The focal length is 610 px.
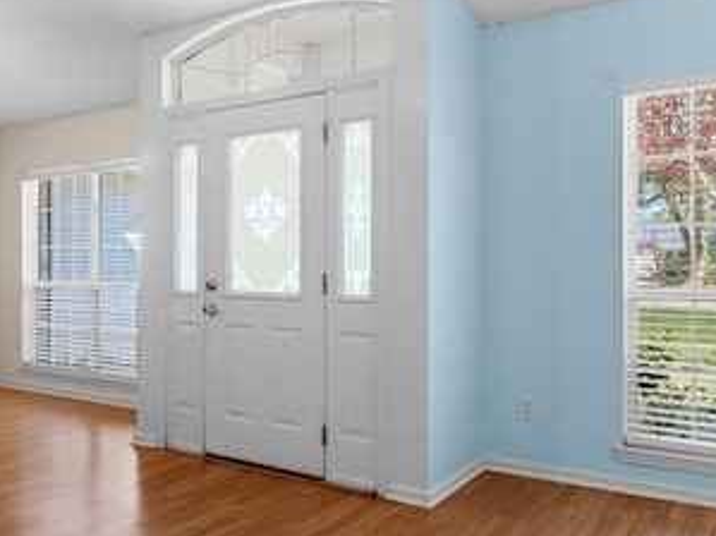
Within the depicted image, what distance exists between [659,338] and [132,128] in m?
4.67

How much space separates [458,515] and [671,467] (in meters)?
1.15

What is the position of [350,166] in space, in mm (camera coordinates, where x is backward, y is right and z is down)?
(-3471, -16, -573)

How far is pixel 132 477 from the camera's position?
148 inches

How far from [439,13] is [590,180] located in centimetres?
122

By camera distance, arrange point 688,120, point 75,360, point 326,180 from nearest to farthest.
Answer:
point 688,120
point 326,180
point 75,360

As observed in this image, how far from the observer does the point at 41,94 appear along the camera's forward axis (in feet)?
18.9

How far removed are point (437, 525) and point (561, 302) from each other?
4.52 ft

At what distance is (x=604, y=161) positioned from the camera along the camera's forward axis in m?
3.22

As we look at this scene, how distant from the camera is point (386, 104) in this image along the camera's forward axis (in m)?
3.30

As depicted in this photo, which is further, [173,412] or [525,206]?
[173,412]

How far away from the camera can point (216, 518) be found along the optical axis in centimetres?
312

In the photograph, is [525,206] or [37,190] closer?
[525,206]

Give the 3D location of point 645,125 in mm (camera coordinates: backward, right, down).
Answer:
(-3138, 1572, -774)

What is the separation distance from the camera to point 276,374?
3764 millimetres

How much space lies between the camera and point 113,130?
5797 mm

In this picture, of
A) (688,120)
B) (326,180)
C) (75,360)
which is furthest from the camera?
(75,360)

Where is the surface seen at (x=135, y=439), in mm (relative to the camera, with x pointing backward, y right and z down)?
(-4510, -1508, 1193)

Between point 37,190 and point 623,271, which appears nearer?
point 623,271

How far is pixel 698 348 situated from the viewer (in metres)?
2.98

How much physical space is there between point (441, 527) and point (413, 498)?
0.32 meters

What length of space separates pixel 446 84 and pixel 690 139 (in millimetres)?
1326

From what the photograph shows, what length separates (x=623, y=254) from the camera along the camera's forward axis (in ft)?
10.4
